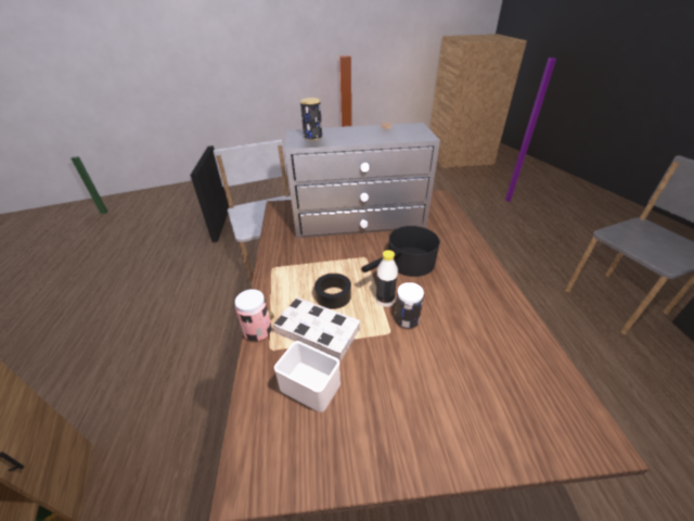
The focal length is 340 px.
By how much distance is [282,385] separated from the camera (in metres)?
0.792

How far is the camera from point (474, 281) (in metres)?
1.109

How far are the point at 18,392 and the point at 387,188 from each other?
1.474 m

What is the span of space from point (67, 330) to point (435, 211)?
2.256m

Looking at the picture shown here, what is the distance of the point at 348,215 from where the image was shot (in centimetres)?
126.8

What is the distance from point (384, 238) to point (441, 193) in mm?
465

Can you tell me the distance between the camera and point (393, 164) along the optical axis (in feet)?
3.809

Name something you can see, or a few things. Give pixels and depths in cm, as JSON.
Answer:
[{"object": "can", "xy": [311, 118], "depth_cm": 111.3}, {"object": "bottle", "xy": [386, 280], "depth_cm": 95.9}, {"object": "pot", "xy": [411, 244], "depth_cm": 124.8}]

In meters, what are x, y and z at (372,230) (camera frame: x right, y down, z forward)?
(0.101, -0.118, 1.337)

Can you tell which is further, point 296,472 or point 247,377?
point 247,377

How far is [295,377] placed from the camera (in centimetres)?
84.3

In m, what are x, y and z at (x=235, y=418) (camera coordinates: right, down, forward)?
(-0.252, 0.357, 0.767)

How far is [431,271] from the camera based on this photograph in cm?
115.0

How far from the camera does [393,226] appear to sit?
1320 mm

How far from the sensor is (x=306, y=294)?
1.072 metres

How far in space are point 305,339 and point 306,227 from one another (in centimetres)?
51.0

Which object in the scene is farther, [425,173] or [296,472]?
[425,173]
